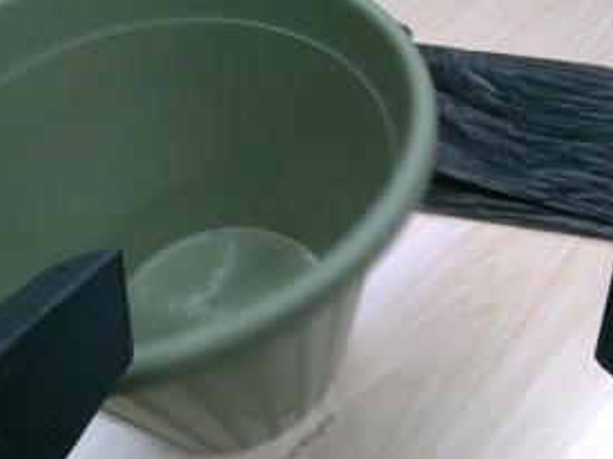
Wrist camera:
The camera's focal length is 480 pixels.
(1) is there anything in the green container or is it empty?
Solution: it looks empty
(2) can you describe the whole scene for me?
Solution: a round green container with a thick rim and ribbed outside stands on a pale wood-look surface, seen from above at an angle. behind it to the right lies a strip of wrinkled black material that looks like folded plastic. parts of a black gripper poke in from the left and right edges.
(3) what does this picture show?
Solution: a green plastic bucket-like container on a light wood-grain surface, with a flat piece of crinkled black material behind it and dark gripper fingers at the edges.
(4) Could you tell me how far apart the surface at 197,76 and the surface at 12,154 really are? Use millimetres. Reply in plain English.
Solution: Around 104 mm, point to point.
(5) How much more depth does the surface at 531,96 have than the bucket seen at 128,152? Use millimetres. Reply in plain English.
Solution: My estimate is 170 mm.
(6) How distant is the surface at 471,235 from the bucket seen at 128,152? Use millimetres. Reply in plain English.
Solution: I get 254 mm.
